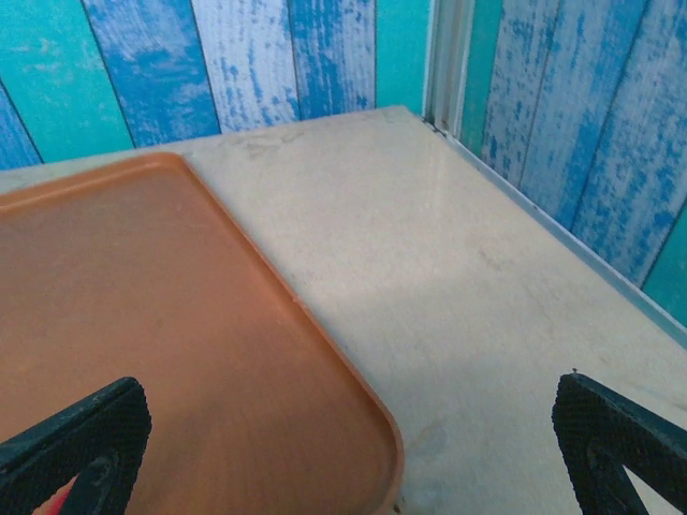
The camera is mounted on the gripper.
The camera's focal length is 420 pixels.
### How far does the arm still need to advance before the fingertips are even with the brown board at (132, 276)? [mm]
173 millimeters

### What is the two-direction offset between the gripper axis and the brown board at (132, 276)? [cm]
Left by 14.7 centimeters; down by 7.1 centimeters

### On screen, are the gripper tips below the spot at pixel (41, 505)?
No

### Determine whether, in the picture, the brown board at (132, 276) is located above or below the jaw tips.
Above

